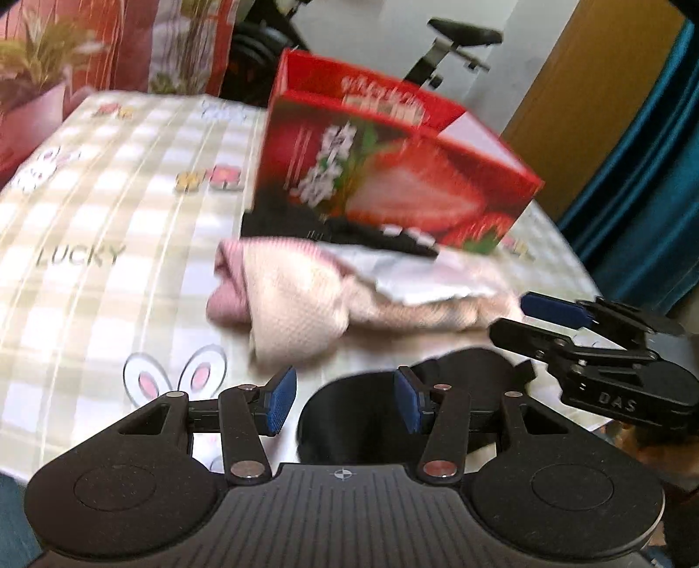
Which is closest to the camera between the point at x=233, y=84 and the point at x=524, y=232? point at x=524, y=232
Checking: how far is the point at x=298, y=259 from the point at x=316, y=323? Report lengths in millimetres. 48
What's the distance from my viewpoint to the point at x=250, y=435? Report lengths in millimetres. 73
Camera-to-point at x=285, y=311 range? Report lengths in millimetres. 190
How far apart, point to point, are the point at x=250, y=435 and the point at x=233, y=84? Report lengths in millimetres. 1239
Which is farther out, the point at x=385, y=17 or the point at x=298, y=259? point at x=385, y=17
